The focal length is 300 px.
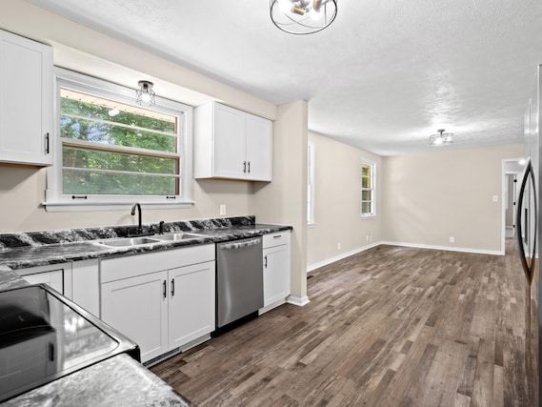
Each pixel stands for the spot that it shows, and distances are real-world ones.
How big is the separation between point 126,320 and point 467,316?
3217 mm

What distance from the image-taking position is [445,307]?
3.33 m

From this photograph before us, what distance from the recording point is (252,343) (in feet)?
8.27

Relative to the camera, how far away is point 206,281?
99.4 inches

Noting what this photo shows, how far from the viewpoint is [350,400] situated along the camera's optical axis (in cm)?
182

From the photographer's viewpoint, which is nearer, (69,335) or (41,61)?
(69,335)

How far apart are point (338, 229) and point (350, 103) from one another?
2.81 metres

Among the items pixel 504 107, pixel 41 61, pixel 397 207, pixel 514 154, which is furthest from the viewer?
pixel 397 207

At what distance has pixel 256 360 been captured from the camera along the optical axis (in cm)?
225

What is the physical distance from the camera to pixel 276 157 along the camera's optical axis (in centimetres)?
363

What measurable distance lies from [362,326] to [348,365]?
0.73 metres

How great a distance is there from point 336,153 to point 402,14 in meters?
3.88

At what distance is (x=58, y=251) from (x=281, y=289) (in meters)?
2.19

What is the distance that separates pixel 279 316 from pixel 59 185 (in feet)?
7.54

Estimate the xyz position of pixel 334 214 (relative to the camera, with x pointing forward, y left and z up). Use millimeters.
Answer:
(5670, -1225, -220)

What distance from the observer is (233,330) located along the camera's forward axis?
2.77m

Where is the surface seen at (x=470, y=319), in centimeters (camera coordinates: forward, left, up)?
(299, -202, -118)

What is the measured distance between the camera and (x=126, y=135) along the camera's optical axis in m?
2.72

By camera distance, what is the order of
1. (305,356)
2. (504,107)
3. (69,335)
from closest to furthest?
(69,335) < (305,356) < (504,107)

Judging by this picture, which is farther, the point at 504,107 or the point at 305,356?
the point at 504,107

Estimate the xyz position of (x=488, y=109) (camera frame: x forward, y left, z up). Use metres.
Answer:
(3.75, -2.77, 1.20)

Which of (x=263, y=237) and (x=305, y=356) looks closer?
(x=305, y=356)

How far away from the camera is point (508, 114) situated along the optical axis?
3.96 meters
